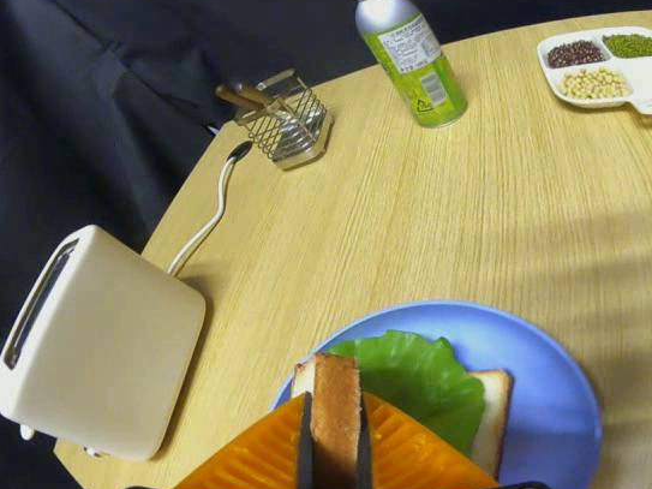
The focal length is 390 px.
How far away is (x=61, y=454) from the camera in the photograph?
39.7cm

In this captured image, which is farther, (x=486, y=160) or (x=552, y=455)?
(x=486, y=160)

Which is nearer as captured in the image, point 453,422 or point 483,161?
point 453,422

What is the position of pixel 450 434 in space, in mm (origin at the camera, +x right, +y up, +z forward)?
(63, -112, 174)

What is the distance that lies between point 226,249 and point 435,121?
29.9 centimetres

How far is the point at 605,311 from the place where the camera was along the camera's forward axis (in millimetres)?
192

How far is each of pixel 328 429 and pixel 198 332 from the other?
296 millimetres

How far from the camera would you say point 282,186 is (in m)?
0.495

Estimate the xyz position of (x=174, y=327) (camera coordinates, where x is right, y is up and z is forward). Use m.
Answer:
(-0.146, -0.092, 0.354)

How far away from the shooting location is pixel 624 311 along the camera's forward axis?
0.184 m

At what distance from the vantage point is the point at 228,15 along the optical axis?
2.273ft

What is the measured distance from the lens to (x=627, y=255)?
0.202m

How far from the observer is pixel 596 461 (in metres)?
0.121

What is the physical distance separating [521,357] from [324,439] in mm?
136

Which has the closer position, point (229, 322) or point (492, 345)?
point (492, 345)

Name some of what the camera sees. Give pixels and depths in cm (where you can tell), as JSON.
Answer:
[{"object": "green-labelled bottle", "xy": [413, 55], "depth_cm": 32.1}, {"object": "wire basket", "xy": [291, 121]}, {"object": "wooden table", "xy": [578, 212], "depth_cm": 24.4}, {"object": "cream toaster", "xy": [103, 343], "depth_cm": 28.8}, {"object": "leafy greens", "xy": [422, 380], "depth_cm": 19.9}, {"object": "blue plate", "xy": [549, 393], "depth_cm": 17.1}]

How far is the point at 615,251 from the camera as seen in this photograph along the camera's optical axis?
0.209 meters

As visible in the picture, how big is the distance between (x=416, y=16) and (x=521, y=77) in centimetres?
16.0
